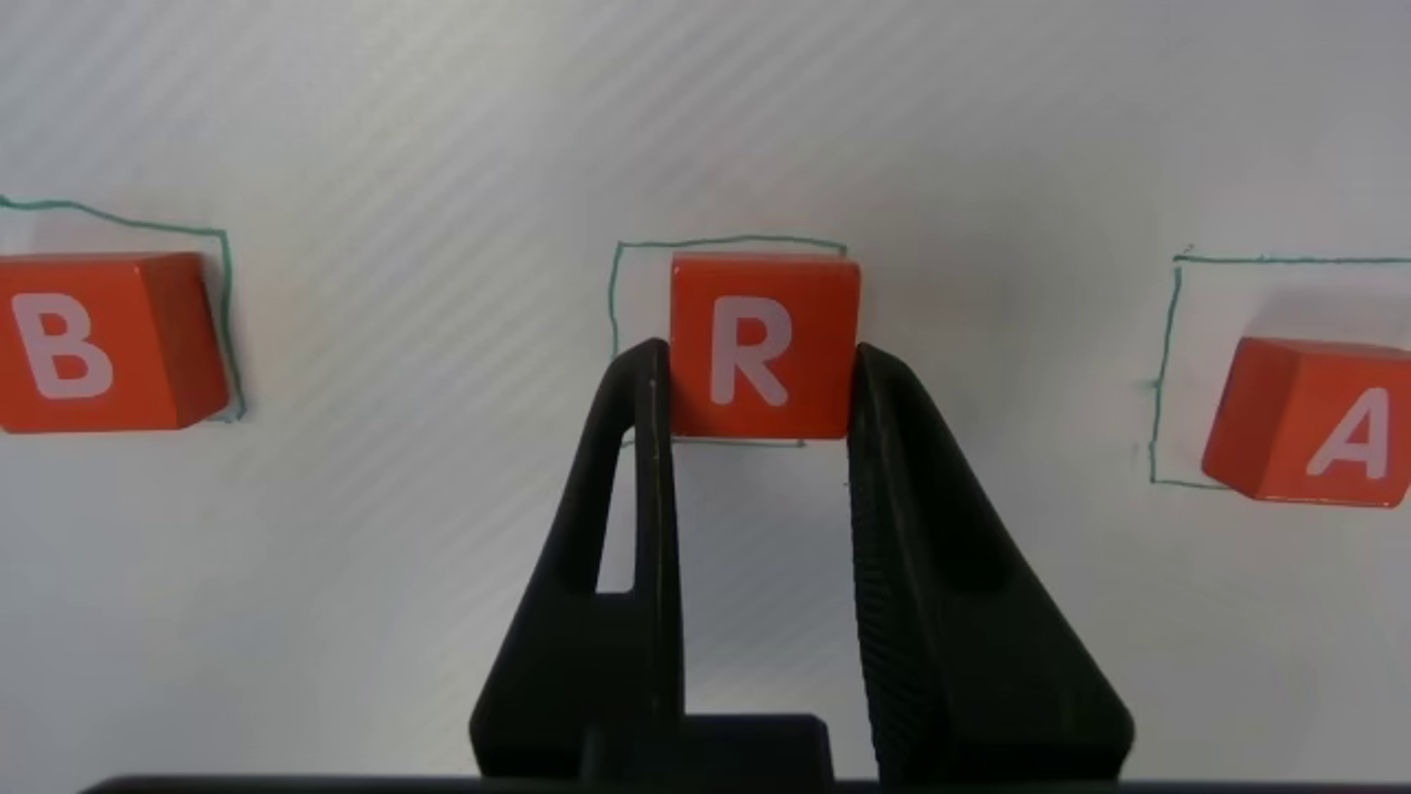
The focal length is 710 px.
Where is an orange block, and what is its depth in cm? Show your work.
Pixel: (111, 351)
Edge pixels: (114, 254), (114, 428)
Size in the image = 428 - 254 = 174 px
Physical size ≈ 3.0 cm
Distance = focal length * physical size / size in the image = 710 * 3.0 / 174 = 12.2 cm
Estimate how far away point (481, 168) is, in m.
0.125
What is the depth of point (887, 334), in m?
0.137
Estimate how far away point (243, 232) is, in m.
0.127
